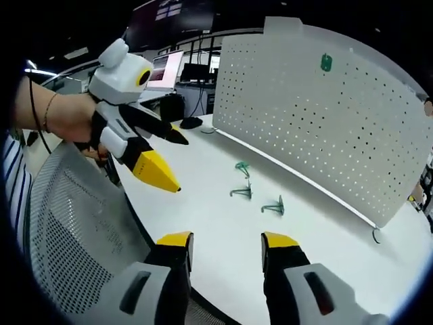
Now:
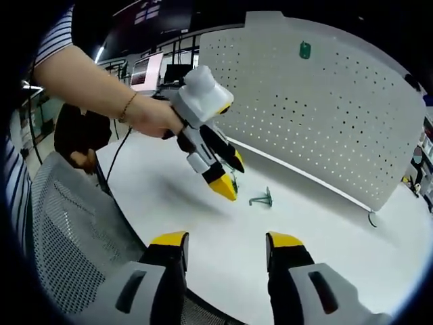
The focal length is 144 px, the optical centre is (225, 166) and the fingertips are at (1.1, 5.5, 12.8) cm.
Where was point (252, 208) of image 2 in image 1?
[263, 215]
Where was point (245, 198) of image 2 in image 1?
[258, 204]
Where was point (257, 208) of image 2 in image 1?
[268, 215]
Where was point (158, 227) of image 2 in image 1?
[167, 226]
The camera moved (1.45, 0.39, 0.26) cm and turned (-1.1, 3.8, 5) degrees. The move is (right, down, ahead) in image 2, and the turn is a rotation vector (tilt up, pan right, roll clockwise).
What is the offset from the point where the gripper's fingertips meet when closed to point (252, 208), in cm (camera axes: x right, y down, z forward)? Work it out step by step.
Same point in image 1: (263, 215)
Lens distortion: small
Corrected for the turn = (263, 215) rotated by (1.1, -3.8, -5) degrees = (257, 208)
Shift in x = 257 − 252 = 5 px, too small to triangulate
Estimated depth ≈ 25.6 cm
Right of the camera ≈ 5.2 cm
Down from the camera ≈ 8.0 cm
From the fingertips = (right, down, depth) − fingertips = (5.2, 8.0, 25.6) − (1.1, 5.5, 12.8) = (4.1, 2.5, 12.8) cm
Would the fingertips close on that exact spot? no
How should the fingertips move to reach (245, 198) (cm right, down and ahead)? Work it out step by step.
Same point in image 1: (258, 204)
Lens distortion: small
Corrected for the turn = (258, 204) rotated by (1.1, -3.8, -5) degrees = (251, 198)
Shift in x = 251 − 245 = 6 px, too small to triangulate
Estimated depth ≈ 27.7 cm
Right of the camera ≈ 4.1 cm
Down from the camera ≈ 6.3 cm
From the fingertips = (right, down, depth) − fingertips = (4.1, 6.3, 27.7) − (1.1, 5.5, 12.8) = (3.0, 0.8, 14.9) cm
Would the fingertips close on that exact spot? no
